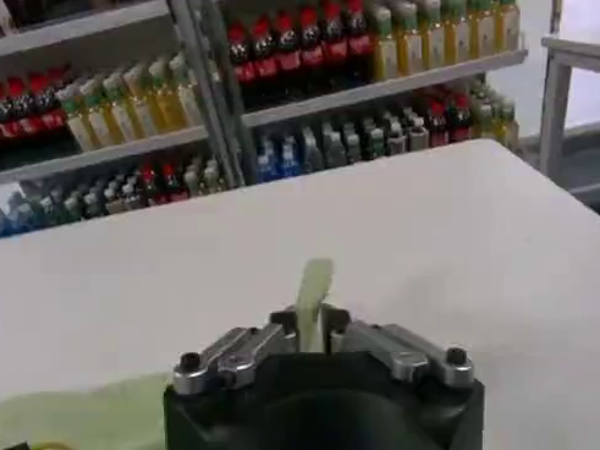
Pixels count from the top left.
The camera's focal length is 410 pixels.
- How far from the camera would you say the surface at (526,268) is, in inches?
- 13.5 inches or so.
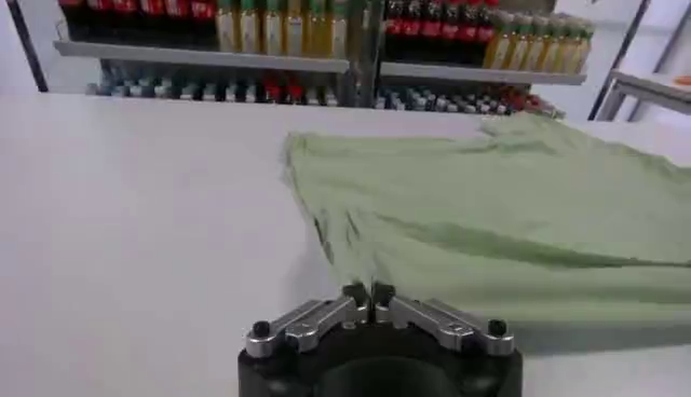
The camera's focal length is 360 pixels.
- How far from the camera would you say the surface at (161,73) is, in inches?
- 52.0 inches or so.
